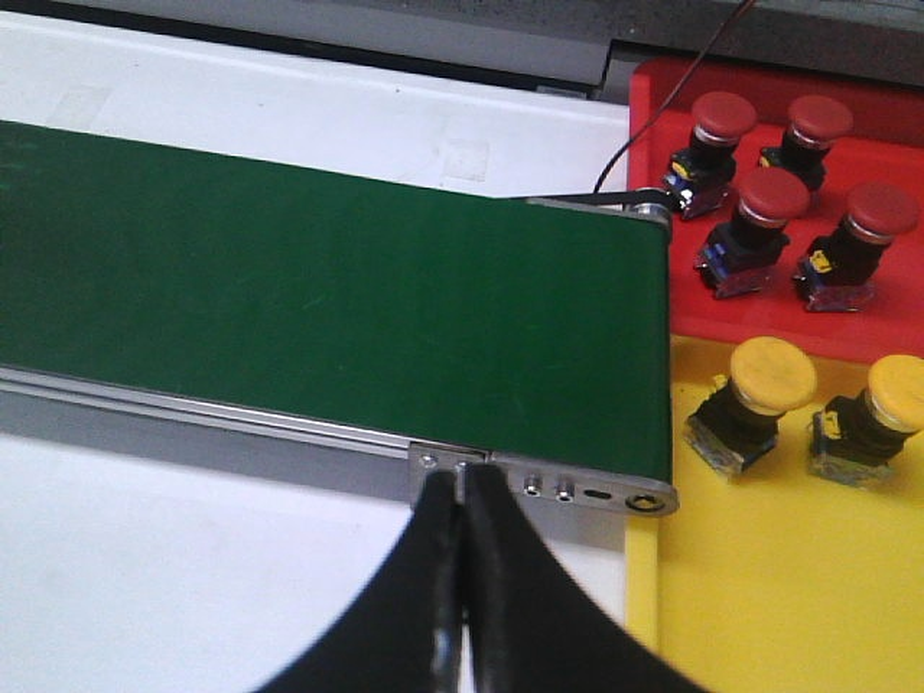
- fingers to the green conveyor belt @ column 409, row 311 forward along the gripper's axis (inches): 8.7
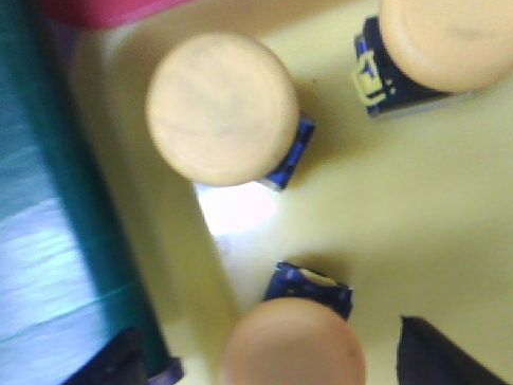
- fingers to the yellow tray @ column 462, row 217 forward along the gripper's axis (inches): 3.6
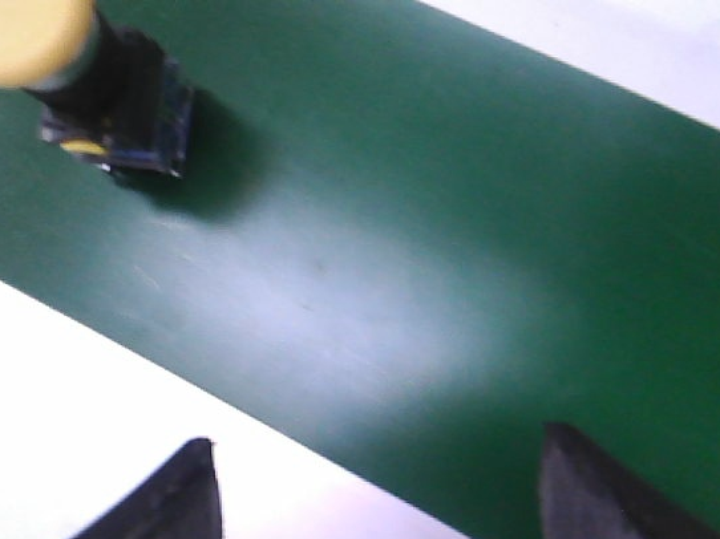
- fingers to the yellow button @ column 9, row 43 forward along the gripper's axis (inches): 2.4
